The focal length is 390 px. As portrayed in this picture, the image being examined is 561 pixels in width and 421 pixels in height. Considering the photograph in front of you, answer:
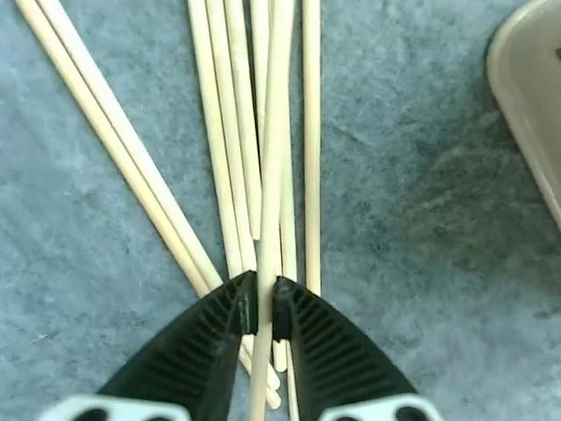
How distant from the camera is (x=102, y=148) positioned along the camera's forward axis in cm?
14.2

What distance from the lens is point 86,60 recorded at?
5.20 inches

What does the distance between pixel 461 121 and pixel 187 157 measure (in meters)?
0.100

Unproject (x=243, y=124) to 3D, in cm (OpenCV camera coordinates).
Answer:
(-1.7, -3.1, 13.9)

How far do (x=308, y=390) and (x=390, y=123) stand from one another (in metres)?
0.097

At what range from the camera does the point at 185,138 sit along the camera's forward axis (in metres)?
0.142

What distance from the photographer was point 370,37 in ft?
0.442

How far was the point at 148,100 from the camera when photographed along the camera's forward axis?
0.139 metres

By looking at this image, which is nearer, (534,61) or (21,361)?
(534,61)

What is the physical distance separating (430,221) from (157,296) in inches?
4.39

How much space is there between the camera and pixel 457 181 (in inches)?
5.88

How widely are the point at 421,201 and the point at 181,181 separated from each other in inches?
3.58

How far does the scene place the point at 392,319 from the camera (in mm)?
164

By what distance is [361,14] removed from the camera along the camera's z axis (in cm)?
13.3

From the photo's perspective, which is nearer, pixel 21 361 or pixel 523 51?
pixel 523 51

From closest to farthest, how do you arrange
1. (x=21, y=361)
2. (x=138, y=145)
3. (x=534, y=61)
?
(x=534, y=61) < (x=138, y=145) < (x=21, y=361)

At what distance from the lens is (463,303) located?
16.3cm

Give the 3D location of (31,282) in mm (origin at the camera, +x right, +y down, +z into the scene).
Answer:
(-100, 28, 152)

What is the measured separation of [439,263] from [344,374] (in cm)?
8.7

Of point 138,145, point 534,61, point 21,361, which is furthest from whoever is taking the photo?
point 21,361

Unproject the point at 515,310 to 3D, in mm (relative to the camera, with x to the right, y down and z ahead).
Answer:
(93, 41, 164)

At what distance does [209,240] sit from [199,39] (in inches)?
2.82

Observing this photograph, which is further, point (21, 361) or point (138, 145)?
point (21, 361)
